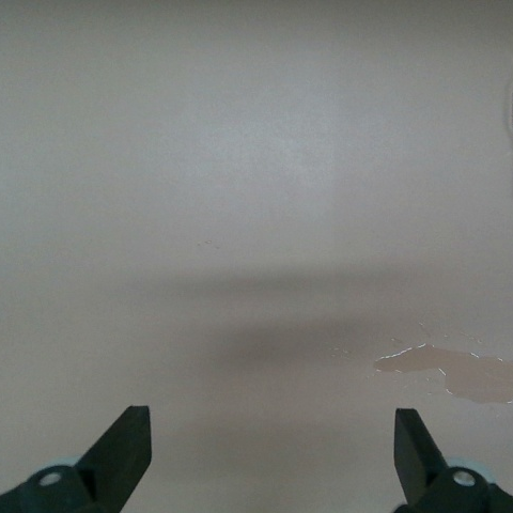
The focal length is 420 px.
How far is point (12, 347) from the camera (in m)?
0.55
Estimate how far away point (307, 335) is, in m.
0.56
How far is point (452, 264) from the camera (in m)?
0.56
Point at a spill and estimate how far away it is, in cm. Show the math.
Position in the image: (476, 378)
Edges: (454, 395), (460, 351)
Size in pixels = sqrt((460 - 454)^2 + (395 - 351)^2) = 44 px
Physical size ≈ 6.4 cm
Distance from the camera = focal length * physical size / size in pixels = 420 * 6.4 / 44 = 61.1 cm
